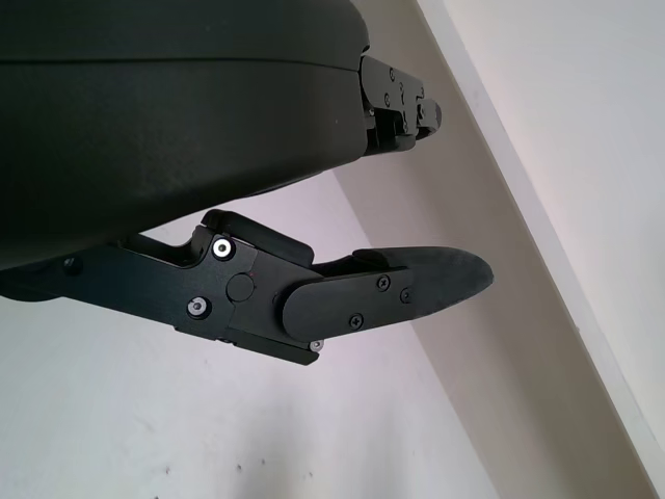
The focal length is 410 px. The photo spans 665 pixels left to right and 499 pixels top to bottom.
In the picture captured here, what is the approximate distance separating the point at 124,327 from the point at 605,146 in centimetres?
65.1

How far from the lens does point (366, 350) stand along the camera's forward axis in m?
0.49

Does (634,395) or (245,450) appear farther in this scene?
(634,395)

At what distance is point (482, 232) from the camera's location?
62.1 centimetres

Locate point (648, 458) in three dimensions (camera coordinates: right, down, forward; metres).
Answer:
(0.512, 0.345, 0.656)

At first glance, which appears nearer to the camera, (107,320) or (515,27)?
(107,320)

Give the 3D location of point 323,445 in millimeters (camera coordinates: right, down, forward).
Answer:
(-7, 167, 339)

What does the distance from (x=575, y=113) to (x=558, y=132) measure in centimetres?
3.3

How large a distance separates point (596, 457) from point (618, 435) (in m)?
0.05

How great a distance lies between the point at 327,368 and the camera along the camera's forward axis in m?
0.40

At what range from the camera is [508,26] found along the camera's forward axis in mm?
569

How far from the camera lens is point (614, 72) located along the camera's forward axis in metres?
0.56

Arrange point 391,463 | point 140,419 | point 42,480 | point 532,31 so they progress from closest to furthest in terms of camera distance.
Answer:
point 42,480
point 140,419
point 391,463
point 532,31

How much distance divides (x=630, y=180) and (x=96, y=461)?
70.1cm

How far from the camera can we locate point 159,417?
228 millimetres

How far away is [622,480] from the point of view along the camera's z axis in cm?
66.7

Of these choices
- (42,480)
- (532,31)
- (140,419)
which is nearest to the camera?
(42,480)

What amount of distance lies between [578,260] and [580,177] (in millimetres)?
126

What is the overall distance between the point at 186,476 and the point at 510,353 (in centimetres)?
56.5

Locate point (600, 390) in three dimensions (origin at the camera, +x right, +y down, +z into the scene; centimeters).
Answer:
(42.2, 22.8, 63.7)

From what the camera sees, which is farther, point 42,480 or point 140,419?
point 140,419

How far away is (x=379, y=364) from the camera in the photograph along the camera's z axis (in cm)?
49.9

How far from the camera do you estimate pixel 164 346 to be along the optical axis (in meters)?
0.25
